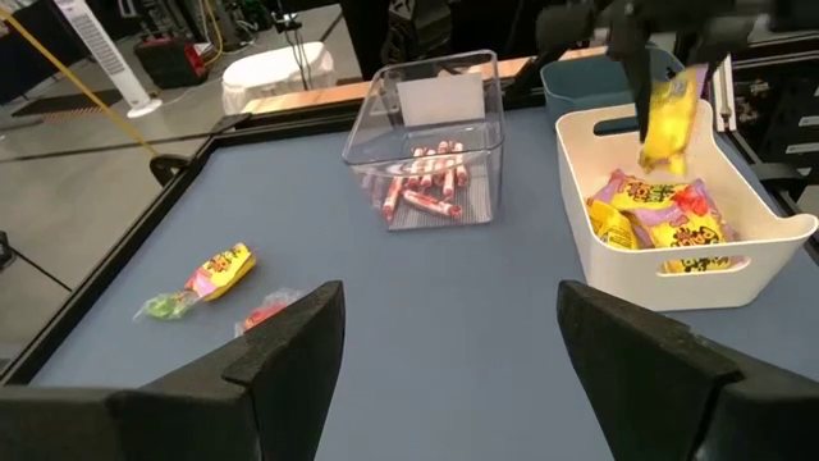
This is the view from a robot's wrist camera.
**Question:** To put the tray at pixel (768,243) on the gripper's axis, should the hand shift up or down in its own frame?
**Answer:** Shift down.

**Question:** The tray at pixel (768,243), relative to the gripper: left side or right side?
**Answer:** Right, no doubt.

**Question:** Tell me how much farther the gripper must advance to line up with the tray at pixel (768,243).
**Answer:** Estimated 14.9 cm.

